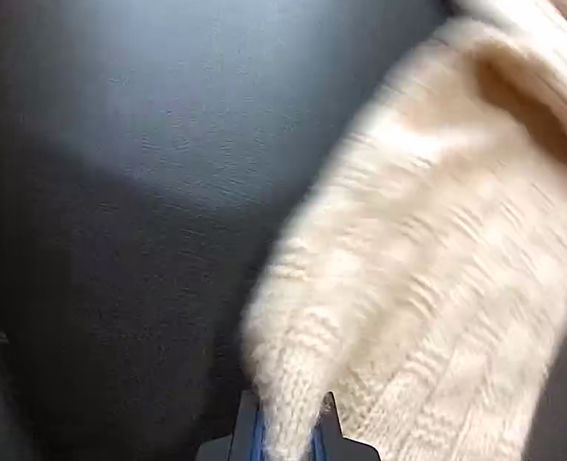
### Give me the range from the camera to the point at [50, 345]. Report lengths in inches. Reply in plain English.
Depth: 5.8 inches.

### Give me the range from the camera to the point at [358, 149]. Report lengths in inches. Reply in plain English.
Depth: 6.9 inches.

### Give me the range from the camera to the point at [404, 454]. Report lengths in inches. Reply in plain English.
Depth: 5.2 inches.

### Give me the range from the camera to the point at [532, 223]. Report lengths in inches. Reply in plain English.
Depth: 7.6 inches.

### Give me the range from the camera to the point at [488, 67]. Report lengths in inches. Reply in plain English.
Depth: 8.6 inches.

